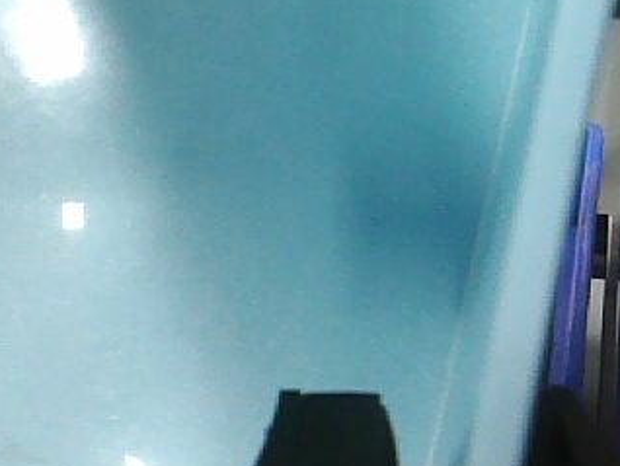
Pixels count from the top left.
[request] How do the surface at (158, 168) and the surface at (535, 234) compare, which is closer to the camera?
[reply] The surface at (535, 234)
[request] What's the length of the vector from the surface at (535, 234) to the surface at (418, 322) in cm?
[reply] 8.1cm
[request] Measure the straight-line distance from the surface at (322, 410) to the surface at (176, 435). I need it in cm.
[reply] 9.2cm
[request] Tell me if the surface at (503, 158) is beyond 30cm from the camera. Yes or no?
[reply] No
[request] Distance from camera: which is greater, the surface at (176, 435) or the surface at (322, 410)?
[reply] The surface at (176, 435)
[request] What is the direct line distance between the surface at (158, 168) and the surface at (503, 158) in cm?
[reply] 7.2cm
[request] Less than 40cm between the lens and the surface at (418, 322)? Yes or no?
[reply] Yes
